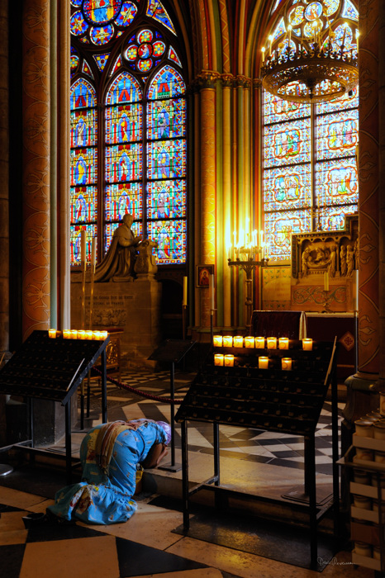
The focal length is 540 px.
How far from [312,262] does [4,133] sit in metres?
6.85

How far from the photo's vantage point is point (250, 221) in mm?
12844

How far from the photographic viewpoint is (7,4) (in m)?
6.20

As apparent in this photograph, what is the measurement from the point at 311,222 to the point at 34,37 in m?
7.58

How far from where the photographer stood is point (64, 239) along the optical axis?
676cm

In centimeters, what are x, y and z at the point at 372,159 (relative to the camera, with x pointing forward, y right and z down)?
(405, 134, -97)

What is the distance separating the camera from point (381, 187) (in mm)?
3834

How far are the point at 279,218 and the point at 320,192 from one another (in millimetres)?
1113

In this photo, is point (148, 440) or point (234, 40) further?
point (234, 40)

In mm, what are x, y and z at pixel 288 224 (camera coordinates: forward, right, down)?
(12727, 2255, -1520)

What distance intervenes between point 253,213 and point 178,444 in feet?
27.0

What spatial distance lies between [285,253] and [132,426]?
8.73 m

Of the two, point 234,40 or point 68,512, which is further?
point 234,40

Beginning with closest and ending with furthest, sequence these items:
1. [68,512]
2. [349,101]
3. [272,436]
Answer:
[68,512] → [272,436] → [349,101]

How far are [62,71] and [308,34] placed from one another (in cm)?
825

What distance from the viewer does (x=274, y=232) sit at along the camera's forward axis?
1288cm

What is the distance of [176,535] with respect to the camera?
149 inches

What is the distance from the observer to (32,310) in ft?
20.5

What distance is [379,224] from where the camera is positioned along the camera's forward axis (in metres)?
3.86

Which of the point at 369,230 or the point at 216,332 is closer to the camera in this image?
the point at 369,230

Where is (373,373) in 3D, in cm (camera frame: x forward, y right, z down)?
(402, 134, 63)

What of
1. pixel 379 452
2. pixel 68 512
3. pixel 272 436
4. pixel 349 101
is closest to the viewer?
pixel 379 452

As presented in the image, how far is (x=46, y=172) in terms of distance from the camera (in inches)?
250
